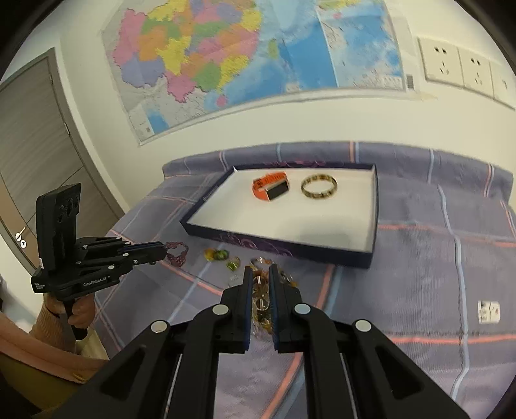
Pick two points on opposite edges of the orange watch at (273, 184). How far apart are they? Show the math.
Real size ≈ 6.2 cm
Edge pixels: (253, 194), (287, 179)
Size in the image = sqrt((287 - 253)^2 + (194 - 179)^2) = 37 px
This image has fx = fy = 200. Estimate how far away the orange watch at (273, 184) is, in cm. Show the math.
Depth = focal length * real size / size in the image = 200 * 6.2 / 37 = 33.5 cm
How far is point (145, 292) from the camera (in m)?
0.259
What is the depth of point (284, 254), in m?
0.241
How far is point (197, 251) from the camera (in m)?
0.299
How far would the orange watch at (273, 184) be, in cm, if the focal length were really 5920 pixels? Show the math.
Depth = focal length * real size / size in the image = 5920 * 6.2 / 37 = 992.0 cm
